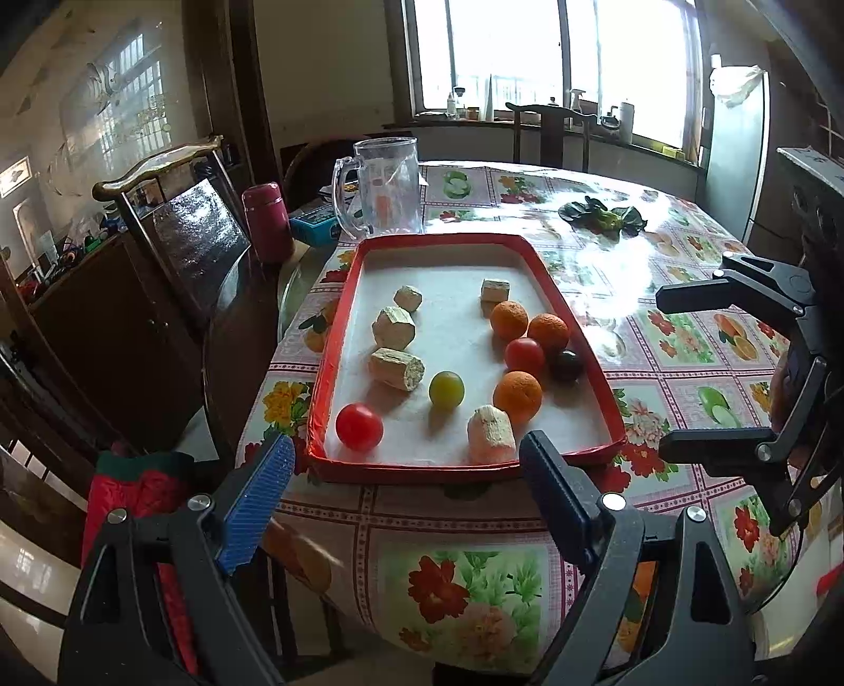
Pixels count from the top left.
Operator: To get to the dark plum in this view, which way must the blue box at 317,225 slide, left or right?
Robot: Right.
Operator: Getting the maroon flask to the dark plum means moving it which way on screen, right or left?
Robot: Right.
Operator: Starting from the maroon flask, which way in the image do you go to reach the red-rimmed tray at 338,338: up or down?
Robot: Down.
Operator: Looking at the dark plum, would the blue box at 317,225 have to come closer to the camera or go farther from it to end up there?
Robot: Closer.
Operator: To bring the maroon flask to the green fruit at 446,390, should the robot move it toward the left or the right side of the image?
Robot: Right.
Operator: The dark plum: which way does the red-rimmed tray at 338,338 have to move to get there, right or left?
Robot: Right.
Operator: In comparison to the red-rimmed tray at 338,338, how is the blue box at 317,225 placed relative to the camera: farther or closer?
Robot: Farther.
